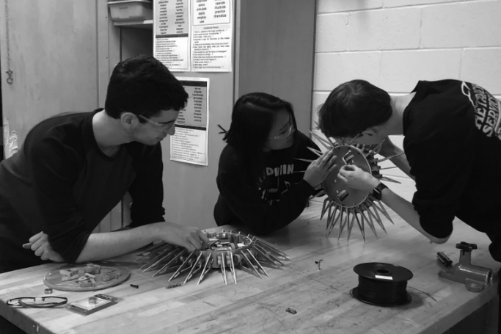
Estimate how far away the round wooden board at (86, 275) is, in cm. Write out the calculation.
Endpoints: (43, 281), (130, 272)
True span ≈ 22.2 cm
Span in the image = √((130 − 43)² + (281 − 272)²) = 87 px
Focal length ≈ 510 px
Depth = focal length × true span ÷ span in the image = 510 × 22.2 ÷ 87 = 130.1 cm
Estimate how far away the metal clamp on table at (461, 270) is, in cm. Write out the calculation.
Endpoints: (438, 273), (493, 273)
True span ≈ 15.4 cm
Span in the image = 493 − 438 = 55 px
Depth = focal length × true span ÷ span in the image = 510 × 15.4 ÷ 55 = 142.8 cm
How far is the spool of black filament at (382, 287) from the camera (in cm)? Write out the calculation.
Endpoints: (351, 292), (408, 292)
True span ≈ 13.9 cm
Span in the image = 408 − 351 = 57 px
Depth = focal length × true span ÷ span in the image = 510 × 13.9 ÷ 57 = 124.4 cm
